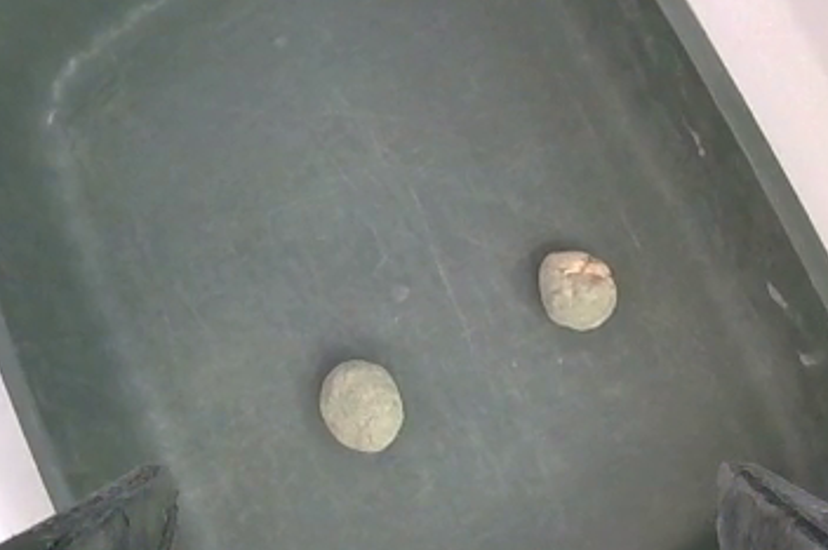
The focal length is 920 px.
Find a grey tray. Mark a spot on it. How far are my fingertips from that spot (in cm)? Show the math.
Where the fingertips would meet: at (445, 489), depth ≈ 14.9 cm
Grey tray: at (271, 102), depth ≈ 37.3 cm
Forward = object depth - fingertip depth = 37.3 - 14.9 = 22.4 cm
Right of the fingertips ≈ -7.4 cm
Down from the fingertips ≈ -13.0 cm
Distance = sqrt(forward^2 + right^2 + down^2) = sqrt(22.4^2 + (-7.4)^2 + (-13.0)^2) = 26.9 cm
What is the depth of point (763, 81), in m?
0.350
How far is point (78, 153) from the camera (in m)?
0.381
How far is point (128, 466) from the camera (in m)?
0.339
